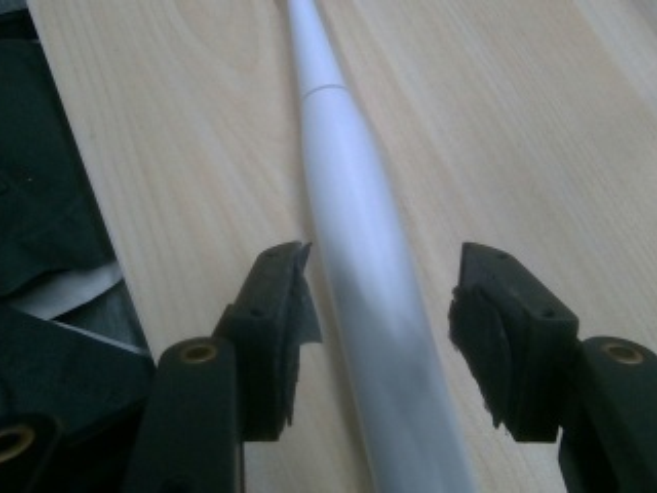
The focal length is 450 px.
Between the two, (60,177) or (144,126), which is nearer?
(144,126)

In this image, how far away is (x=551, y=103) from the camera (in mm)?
162

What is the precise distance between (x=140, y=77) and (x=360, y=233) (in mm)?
106

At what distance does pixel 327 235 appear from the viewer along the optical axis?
0.112 metres

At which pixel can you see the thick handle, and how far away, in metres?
[356,206], 0.109 metres

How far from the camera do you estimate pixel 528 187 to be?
15.3 cm

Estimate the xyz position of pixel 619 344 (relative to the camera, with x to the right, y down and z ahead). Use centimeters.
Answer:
(4.4, 1.5, 6.6)

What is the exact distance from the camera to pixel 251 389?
0.070 metres

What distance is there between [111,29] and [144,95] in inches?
1.19

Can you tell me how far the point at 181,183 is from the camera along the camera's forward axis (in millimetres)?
148

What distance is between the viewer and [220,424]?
0.054m

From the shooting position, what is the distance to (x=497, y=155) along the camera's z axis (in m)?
0.156

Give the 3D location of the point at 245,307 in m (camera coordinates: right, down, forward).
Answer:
(-0.014, 0.010, 0.074)

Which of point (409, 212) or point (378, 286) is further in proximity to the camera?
point (409, 212)

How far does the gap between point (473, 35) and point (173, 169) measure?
0.121m

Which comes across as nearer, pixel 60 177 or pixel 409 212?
pixel 409 212

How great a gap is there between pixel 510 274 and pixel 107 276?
7.45 inches

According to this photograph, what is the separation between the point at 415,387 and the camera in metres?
0.094
